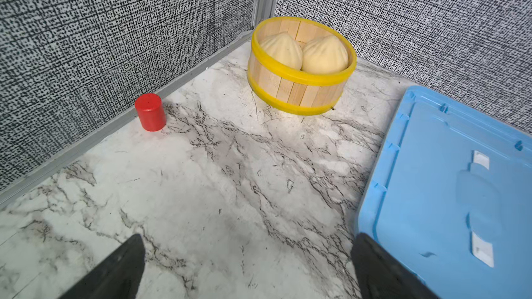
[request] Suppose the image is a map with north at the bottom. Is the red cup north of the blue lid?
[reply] no
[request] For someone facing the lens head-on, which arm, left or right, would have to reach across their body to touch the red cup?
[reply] left
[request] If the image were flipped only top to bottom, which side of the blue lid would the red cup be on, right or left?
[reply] left
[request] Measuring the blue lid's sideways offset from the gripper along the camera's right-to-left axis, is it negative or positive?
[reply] negative
